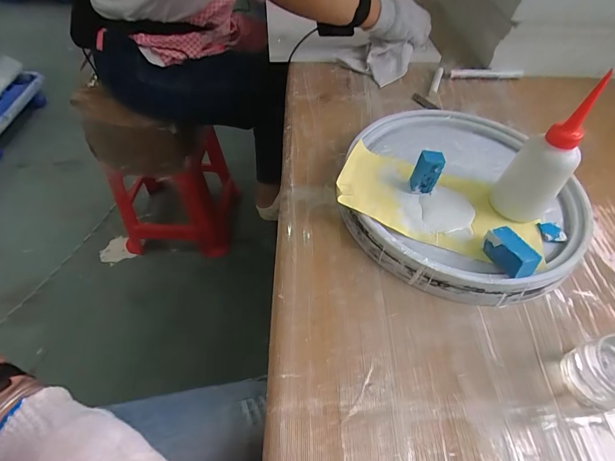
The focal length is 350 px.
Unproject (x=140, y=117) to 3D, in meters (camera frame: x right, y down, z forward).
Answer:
(-0.415, -0.281, 0.872)

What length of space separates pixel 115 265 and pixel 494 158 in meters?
1.285

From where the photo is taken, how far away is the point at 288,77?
2.113ft

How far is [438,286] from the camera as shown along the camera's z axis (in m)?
0.368

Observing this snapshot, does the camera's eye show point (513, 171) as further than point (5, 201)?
No

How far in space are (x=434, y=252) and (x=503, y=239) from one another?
0.069 meters

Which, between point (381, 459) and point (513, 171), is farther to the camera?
point (513, 171)

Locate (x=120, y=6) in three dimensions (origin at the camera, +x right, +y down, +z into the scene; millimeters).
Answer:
(-355, -427, 668)

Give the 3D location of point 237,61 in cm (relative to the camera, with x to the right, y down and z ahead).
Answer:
(-15.1, -36.2, 75.4)

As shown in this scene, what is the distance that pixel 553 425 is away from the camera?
0.304 meters

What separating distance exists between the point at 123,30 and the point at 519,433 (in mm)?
864

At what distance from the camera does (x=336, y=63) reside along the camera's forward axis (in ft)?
2.217

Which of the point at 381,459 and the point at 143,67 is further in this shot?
the point at 143,67

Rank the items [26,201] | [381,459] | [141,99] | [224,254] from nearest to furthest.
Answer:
[381,459] < [141,99] < [224,254] < [26,201]

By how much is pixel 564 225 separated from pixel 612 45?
448 millimetres

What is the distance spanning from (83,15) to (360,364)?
2.829 feet

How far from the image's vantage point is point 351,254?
1.317 feet

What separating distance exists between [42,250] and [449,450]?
1.568 m

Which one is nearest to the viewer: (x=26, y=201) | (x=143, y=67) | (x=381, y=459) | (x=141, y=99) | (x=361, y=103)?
(x=381, y=459)

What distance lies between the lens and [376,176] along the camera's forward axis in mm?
449

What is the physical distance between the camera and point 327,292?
368 millimetres

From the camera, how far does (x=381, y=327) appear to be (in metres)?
0.351

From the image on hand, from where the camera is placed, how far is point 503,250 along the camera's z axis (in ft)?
1.197
